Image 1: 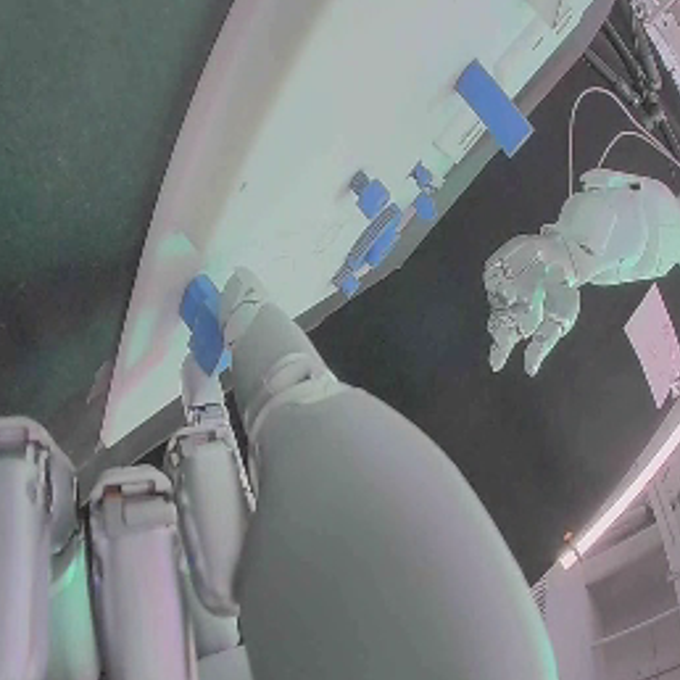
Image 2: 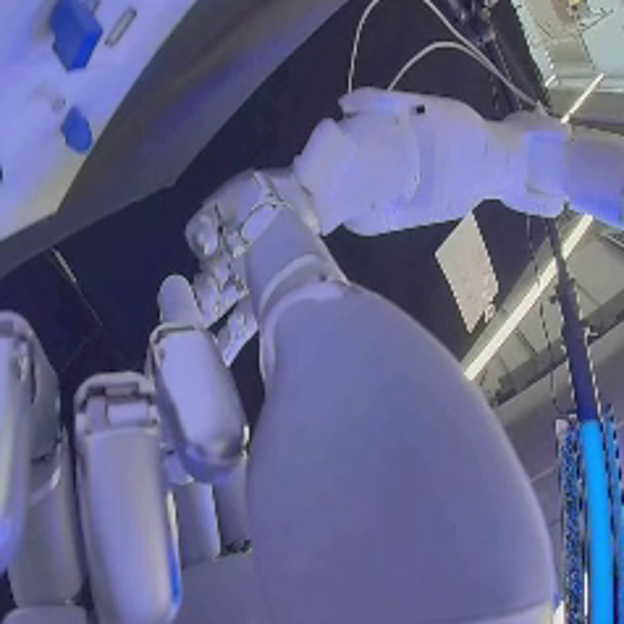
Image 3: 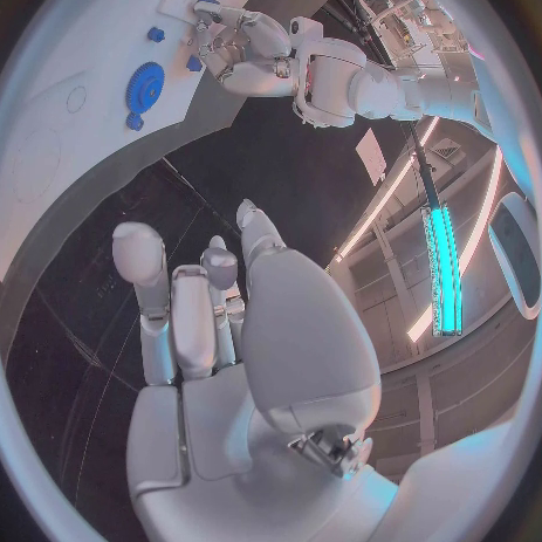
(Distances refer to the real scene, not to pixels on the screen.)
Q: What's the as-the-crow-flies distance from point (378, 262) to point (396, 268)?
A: 618 mm
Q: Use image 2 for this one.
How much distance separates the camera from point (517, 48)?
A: 1161 mm
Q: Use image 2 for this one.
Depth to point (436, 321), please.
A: 1214 mm
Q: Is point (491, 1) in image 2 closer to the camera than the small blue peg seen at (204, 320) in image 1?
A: No
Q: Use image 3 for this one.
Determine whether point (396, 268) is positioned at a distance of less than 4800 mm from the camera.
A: Yes
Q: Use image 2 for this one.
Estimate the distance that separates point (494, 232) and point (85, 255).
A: 1356 mm
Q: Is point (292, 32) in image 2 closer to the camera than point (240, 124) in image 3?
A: Yes
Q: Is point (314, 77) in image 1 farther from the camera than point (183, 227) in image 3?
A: No
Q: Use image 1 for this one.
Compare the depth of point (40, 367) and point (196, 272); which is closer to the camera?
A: Point (40, 367)
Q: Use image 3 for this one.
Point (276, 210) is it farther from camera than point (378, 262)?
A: No
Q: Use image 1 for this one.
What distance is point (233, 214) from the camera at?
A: 89 mm
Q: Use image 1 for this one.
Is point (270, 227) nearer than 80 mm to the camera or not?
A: No
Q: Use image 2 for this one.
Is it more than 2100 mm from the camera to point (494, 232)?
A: No
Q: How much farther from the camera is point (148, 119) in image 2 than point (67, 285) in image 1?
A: 266 mm
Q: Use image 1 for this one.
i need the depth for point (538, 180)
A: 806 mm
